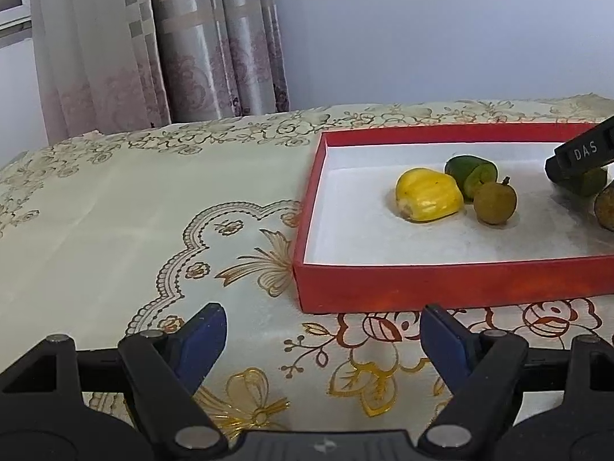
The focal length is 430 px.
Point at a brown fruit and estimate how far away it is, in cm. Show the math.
Pixel: (494, 200)
Edges: (490, 181), (501, 224)
Size in the image = √((501 - 490)² + (224 - 181)²) = 44 px
Real size ≈ 3.0 cm
Depth = focal length × real size / size in the image = 430 × 3.0 / 44 = 29.3 cm
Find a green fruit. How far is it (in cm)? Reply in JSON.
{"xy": [459, 167], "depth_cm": 30.2}
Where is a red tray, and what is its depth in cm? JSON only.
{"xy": [386, 250], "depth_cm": 26.7}
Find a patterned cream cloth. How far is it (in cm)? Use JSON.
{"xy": [97, 239], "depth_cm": 31.8}
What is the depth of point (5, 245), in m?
0.322
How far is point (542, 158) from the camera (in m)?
0.350
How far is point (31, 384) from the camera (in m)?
0.075
